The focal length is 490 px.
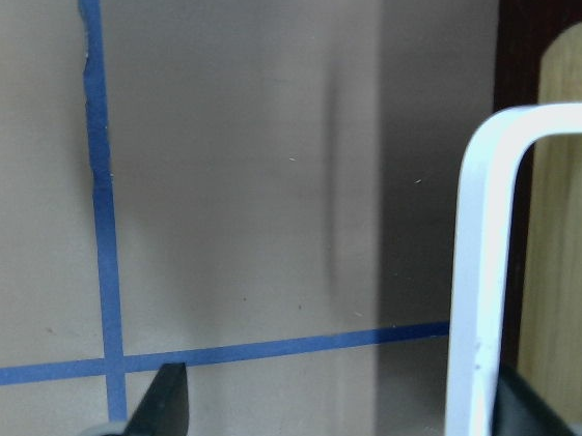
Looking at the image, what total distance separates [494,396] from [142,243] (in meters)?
0.193

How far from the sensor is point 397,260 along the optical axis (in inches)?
11.99

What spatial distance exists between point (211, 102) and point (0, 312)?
0.156 m

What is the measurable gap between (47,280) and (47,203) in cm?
4.1

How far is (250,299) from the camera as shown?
286 mm

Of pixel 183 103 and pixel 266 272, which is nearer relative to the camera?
pixel 183 103

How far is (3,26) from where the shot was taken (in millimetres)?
228

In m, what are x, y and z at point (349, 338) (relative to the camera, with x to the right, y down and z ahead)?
(0.037, 0.076, 0.306)

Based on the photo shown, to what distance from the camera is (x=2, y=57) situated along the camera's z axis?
9.05 inches

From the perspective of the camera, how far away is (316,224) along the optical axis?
0.287m

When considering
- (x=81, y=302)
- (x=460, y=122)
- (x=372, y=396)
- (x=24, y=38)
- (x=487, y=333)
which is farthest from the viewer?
(x=372, y=396)

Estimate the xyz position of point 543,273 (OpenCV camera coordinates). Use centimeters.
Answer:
(8.6, 1.9, 16.6)

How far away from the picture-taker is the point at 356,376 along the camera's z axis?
313 millimetres

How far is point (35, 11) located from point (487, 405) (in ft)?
0.820

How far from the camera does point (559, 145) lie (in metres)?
0.159

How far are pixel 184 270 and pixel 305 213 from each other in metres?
0.077

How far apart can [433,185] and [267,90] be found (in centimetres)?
11.8

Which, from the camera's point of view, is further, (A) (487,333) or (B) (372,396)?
(B) (372,396)

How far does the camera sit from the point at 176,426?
12.8 cm

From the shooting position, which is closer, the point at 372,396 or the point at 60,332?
the point at 60,332

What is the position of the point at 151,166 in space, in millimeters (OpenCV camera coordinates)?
(-74, -28, 257)

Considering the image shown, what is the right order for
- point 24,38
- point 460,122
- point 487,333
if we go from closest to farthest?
point 487,333 → point 24,38 → point 460,122

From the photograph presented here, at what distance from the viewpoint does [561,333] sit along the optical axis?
0.159 m
